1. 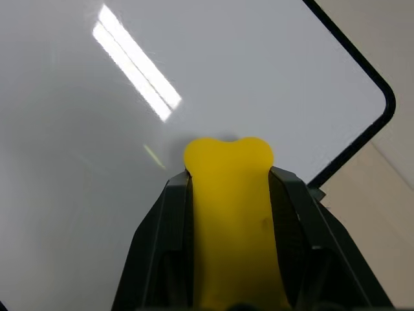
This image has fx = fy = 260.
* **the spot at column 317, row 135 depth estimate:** 11.5 cm
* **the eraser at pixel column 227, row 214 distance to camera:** 8.6 cm
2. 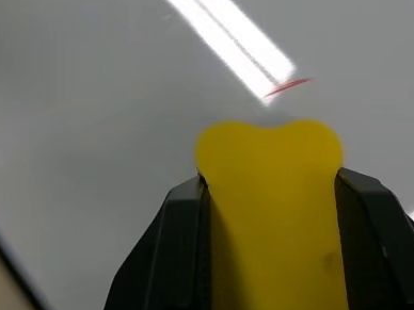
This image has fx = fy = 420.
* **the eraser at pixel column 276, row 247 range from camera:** 8.8 cm
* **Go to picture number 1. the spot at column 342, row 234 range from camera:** 6.4 cm
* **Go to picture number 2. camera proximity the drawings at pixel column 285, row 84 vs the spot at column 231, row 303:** The spot at column 231, row 303
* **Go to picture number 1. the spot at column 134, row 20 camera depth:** 11.3 cm
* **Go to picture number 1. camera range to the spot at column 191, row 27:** 11.6 cm
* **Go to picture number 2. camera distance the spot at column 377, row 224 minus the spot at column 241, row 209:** -2.0 cm
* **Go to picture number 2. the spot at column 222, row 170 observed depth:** 9.4 cm
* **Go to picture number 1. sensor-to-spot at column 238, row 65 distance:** 11.7 cm
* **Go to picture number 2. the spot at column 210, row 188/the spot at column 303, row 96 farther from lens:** The spot at column 303, row 96
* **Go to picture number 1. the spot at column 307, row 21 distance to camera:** 12.0 cm
